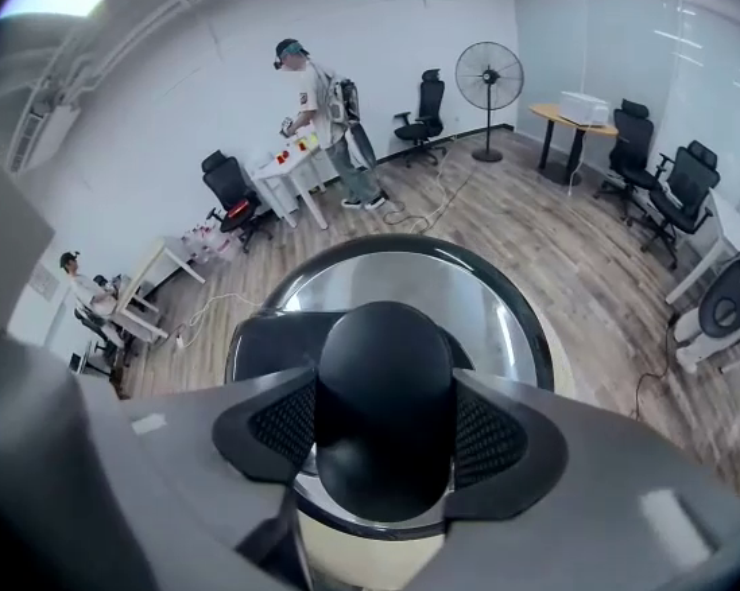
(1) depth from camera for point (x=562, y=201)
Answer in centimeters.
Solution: Around 144.9 cm.
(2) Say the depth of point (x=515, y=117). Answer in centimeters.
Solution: It's 227.8 cm away.
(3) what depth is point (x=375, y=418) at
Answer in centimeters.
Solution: It's 7.6 cm away.
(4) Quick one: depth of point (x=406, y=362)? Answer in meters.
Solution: I'd estimate 0.075 m.
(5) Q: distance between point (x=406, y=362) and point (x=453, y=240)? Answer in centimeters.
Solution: ~174.9 cm
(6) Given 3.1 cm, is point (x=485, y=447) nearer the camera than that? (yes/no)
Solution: No
